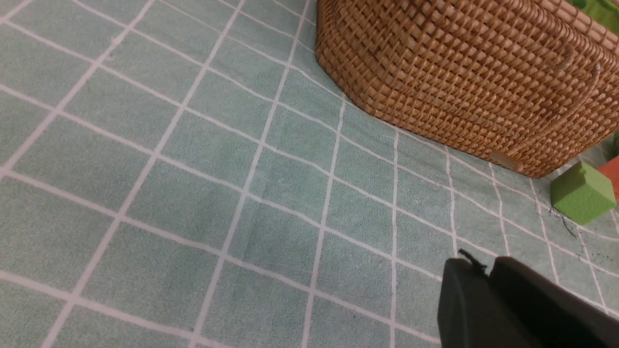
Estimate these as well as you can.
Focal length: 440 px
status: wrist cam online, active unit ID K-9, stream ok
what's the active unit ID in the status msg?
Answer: Unit ID K-9
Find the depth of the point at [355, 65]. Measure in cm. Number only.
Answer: 31.2
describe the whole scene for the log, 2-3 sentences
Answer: A grey-green cloth with a pale grid of lines covers the surface. A brown woven basket sits at the top right, with a small green block beside it and something reddish at the right edge. Dark gripper parts show at the bottom right.
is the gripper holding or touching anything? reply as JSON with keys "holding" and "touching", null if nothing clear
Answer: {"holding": null, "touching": null}
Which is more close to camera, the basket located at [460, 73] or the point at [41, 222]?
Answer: point at [41, 222]
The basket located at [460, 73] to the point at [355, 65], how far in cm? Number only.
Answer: 7.1
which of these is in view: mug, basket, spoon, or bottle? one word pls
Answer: Basket
